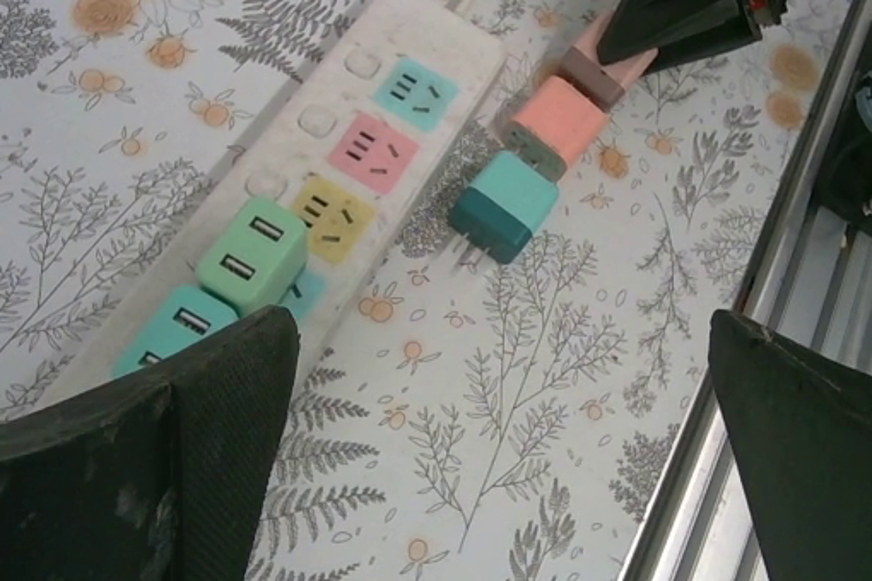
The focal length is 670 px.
What's the remaining forward stroke to the white power strip @ column 407, row 74? A rough figure will do. Use a full sentence.
Answer: Only counting the approach direction, the white power strip @ column 407, row 74 is forward of the fingertip plane by 0.21 m.
What's the lateral misalignment of the white power strip @ column 407, row 74 relative to the jaws? A rough figure will do. Use a full sentence.
Answer: For the fingers to line up with the white power strip @ column 407, row 74, the hand should shift 0.05 m left.
am I lined up on the teal plug @ column 506, row 202 to within 0.05 m
Yes or no?
Answer: No
Along the gripper's pointing direction, would the teal plug @ column 506, row 202 lie beyond a 0.098 m advance? Yes or no?
Answer: Yes
